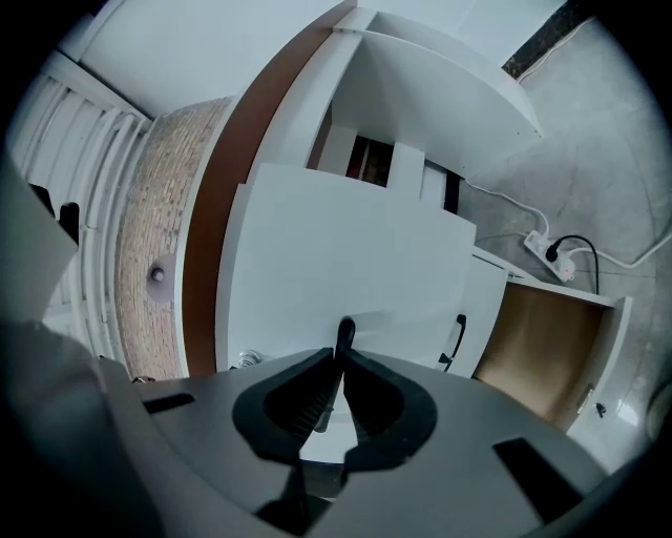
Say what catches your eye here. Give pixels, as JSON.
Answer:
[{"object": "dark drawer handle", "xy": [344, 335]}]

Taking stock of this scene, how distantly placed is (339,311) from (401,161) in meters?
0.729

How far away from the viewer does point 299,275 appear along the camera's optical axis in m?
0.110

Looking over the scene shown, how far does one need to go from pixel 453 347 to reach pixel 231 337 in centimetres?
29.8

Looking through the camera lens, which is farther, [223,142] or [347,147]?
[347,147]

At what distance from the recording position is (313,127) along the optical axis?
0.614ft

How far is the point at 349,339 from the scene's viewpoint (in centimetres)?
10.3

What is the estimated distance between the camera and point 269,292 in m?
0.111

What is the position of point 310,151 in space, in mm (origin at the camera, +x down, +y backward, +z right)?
(-168, -195, -39)

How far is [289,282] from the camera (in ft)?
0.362

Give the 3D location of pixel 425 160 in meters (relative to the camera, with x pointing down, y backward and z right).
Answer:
(-0.577, -0.677, 0.464)

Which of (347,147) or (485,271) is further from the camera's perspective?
(347,147)

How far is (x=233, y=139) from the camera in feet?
0.440

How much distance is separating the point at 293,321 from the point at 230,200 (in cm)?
17.7

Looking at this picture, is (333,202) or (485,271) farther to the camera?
(485,271)

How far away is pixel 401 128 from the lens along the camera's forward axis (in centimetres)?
48.1

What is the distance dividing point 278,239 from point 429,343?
5.70 inches

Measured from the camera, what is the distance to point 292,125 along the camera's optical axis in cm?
18.5
